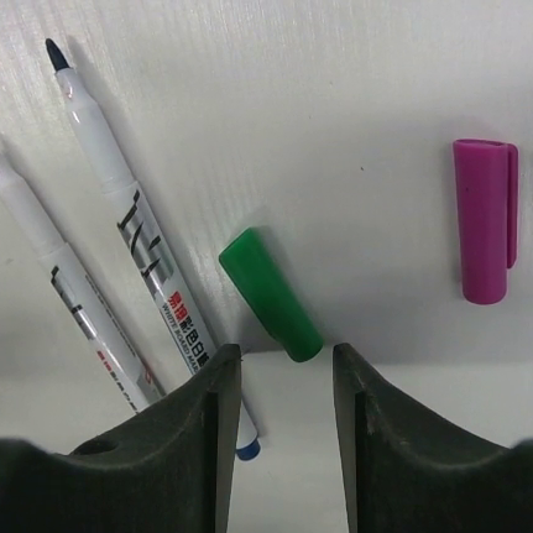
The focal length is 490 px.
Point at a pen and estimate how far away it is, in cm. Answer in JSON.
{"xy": [78, 291], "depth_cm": 14.5}
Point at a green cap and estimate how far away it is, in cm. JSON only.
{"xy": [246, 260], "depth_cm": 12.9}
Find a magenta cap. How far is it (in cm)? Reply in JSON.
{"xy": [485, 163], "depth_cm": 10.6}
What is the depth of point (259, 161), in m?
0.120
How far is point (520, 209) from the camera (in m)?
0.118
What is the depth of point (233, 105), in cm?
11.4
